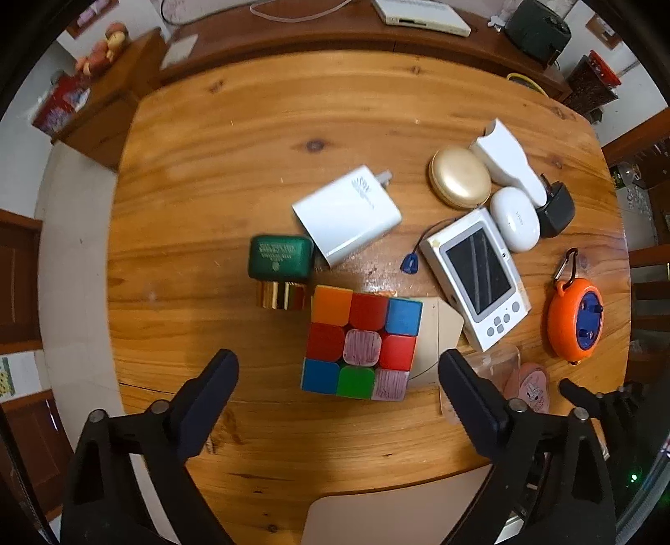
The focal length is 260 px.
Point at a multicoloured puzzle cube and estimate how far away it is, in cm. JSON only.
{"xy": [362, 339], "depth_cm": 12.1}
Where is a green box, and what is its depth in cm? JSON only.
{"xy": [281, 255], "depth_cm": 13.9}
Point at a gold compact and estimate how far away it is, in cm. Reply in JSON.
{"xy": [459, 177], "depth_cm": 16.6}
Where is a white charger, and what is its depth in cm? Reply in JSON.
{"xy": [348, 214], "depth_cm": 15.2}
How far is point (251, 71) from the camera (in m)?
0.186
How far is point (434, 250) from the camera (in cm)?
15.3
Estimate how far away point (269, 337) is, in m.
0.174
